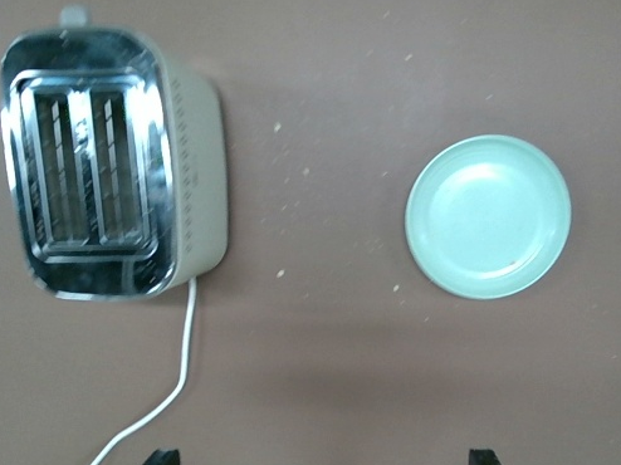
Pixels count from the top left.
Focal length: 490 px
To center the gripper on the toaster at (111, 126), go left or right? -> left
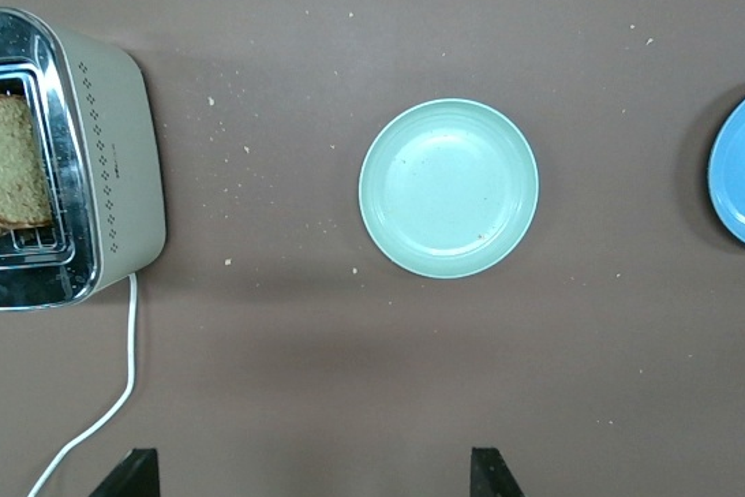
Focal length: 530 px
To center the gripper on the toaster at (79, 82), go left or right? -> left
